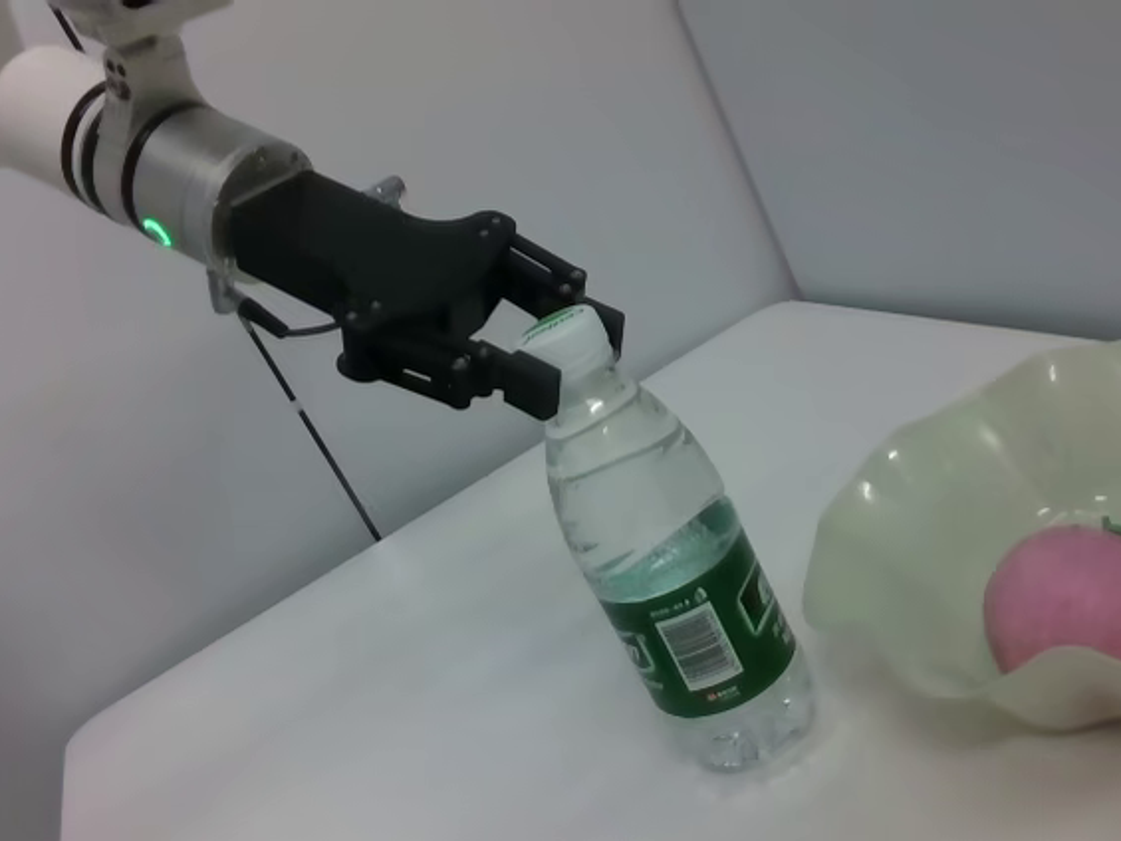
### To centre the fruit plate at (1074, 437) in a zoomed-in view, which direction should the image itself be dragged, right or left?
left

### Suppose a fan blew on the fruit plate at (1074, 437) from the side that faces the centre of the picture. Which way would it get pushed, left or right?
right

